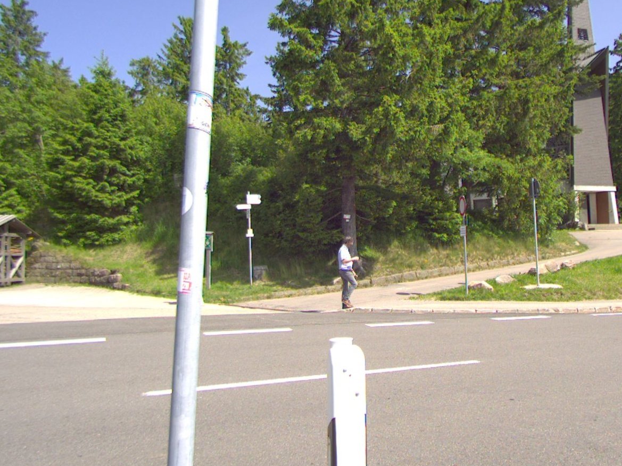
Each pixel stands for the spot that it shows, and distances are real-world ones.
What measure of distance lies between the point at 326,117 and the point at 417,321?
8570mm

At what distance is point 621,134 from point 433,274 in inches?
1793

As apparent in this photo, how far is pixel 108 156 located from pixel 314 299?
13.7 meters

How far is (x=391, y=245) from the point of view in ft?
68.0

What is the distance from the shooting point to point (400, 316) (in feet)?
34.2

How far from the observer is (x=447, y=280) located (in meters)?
17.2

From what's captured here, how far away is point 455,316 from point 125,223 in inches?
729

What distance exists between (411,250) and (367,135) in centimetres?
626

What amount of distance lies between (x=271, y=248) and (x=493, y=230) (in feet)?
32.9

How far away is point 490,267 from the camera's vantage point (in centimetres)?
1974

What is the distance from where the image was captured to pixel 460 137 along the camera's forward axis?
2176 centimetres

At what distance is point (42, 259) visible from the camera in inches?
949

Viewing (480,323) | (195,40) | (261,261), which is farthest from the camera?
(261,261)

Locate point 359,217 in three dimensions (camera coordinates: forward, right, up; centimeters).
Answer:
(2242, 210, 65)

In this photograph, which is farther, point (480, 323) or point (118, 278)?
point (118, 278)

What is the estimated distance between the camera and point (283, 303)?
15.0 meters

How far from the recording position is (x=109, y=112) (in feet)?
84.6

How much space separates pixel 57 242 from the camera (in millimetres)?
24430

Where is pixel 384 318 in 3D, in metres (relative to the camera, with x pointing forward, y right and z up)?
(10.10, 1.44, -1.59)

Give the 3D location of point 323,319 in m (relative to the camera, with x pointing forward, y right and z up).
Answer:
(9.97, 0.26, -1.58)

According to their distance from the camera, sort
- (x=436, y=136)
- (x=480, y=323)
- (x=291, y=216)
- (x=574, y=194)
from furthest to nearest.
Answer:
1. (x=574, y=194)
2. (x=291, y=216)
3. (x=436, y=136)
4. (x=480, y=323)

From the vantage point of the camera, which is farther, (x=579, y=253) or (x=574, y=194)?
(x=574, y=194)

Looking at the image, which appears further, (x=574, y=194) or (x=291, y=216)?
(x=574, y=194)
